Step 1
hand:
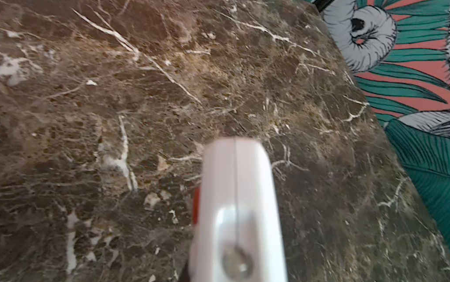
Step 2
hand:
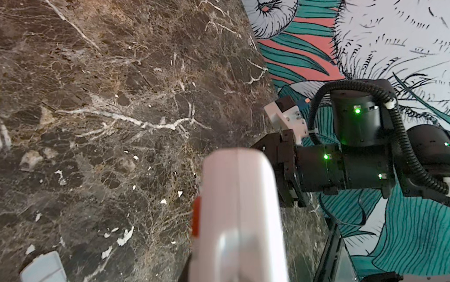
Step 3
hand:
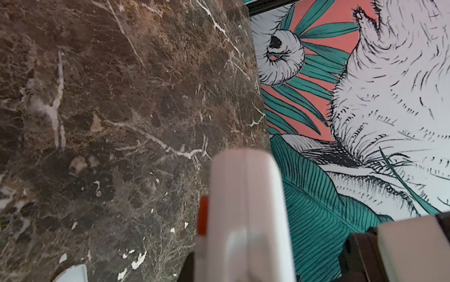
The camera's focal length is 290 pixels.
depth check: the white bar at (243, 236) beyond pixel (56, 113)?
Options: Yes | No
No
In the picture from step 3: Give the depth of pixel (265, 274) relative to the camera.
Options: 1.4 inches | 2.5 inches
2.5 inches
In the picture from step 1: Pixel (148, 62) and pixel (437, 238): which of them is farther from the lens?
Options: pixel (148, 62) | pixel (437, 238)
pixel (437, 238)
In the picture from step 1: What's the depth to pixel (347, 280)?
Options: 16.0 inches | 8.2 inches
16.0 inches
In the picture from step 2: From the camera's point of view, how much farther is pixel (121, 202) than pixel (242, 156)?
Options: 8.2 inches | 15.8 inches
8.2 inches
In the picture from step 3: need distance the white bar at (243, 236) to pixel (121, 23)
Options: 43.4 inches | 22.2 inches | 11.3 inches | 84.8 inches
11.3 inches
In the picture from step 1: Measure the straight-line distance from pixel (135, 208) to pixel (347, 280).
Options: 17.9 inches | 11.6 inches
11.6 inches
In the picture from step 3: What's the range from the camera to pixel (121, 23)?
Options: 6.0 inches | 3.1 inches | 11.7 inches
11.7 inches
